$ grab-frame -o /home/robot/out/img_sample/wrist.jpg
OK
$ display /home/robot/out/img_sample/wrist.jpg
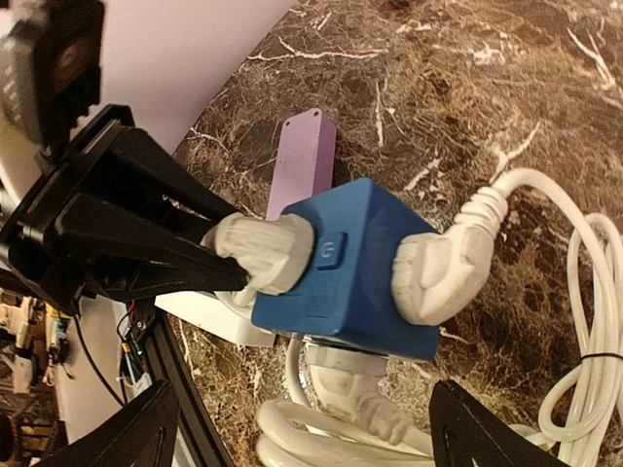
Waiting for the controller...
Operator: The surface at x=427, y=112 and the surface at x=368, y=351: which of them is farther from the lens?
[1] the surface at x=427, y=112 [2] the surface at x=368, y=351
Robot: 1
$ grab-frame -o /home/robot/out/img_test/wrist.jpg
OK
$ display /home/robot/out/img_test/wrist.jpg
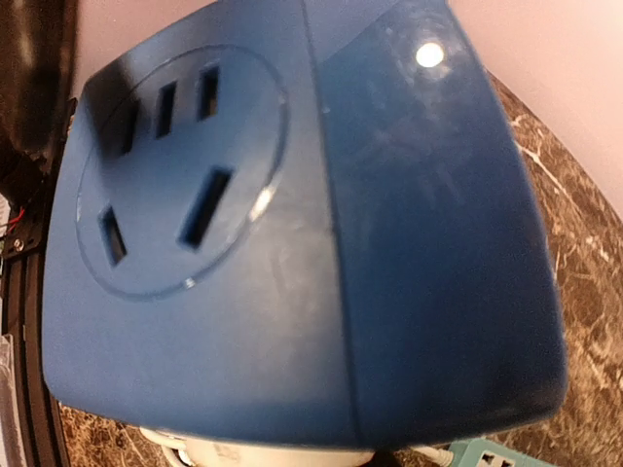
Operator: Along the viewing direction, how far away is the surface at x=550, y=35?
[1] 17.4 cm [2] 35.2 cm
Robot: 2
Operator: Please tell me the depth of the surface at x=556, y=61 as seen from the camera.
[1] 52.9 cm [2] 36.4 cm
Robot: 2
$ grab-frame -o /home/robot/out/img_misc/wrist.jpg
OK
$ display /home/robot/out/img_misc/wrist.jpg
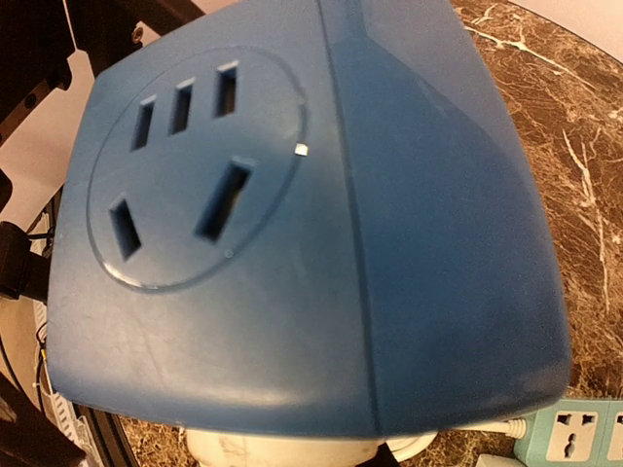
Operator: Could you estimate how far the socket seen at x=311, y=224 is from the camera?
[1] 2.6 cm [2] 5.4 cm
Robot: 1
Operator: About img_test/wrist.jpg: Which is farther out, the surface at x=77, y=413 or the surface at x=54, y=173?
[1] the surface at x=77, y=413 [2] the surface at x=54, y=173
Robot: 2
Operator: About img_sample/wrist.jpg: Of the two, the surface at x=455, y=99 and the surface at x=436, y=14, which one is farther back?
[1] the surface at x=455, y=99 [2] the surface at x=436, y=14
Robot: 2
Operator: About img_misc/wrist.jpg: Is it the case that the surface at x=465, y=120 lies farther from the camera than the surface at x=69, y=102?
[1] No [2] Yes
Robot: 1
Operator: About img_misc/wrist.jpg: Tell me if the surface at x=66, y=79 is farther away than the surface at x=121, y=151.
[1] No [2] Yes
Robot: 2
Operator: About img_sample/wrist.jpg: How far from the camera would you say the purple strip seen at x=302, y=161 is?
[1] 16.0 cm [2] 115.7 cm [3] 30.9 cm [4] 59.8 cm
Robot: 3
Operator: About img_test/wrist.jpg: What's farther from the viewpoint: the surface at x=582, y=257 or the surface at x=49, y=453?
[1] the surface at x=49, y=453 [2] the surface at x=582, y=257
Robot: 2
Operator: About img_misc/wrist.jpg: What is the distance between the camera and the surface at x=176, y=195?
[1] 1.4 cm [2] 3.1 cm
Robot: 2
